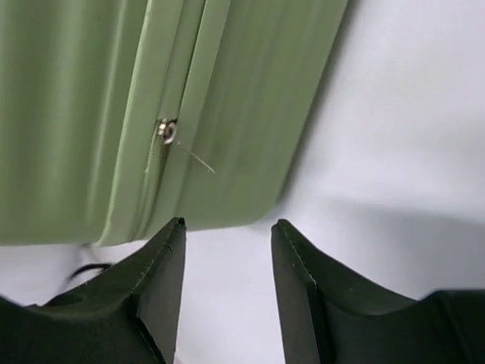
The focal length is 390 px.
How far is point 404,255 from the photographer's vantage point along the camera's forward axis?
232 millimetres

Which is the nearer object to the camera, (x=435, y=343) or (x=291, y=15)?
(x=435, y=343)

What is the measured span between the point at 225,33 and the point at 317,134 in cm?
11.6

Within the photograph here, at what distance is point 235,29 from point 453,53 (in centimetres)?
11.9

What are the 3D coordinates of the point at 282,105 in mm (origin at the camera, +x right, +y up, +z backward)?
(26, 50, -253)

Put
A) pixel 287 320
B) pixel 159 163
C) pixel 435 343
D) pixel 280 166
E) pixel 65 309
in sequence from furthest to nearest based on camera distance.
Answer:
pixel 280 166
pixel 159 163
pixel 287 320
pixel 65 309
pixel 435 343

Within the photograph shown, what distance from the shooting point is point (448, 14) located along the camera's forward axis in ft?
0.683

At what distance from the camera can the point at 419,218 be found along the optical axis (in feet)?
0.735

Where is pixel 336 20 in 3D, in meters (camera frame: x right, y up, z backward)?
(0.061, 0.104, -0.246)

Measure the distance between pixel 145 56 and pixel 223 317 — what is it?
0.964 ft

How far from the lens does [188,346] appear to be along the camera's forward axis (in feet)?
1.515

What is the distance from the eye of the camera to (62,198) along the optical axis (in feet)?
0.653

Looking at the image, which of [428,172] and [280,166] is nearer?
[428,172]

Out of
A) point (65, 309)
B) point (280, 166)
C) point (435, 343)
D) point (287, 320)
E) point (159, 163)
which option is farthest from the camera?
point (280, 166)

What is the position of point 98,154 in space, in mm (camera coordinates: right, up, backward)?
(-75, 15, -198)

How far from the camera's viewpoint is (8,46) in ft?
0.523

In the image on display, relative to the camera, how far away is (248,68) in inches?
8.72

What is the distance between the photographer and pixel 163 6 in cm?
17.7

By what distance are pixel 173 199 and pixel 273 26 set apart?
0.387 feet

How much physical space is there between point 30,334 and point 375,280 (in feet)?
0.785

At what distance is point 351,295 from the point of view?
0.076 metres

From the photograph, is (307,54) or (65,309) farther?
(307,54)

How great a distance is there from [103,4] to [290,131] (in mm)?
148
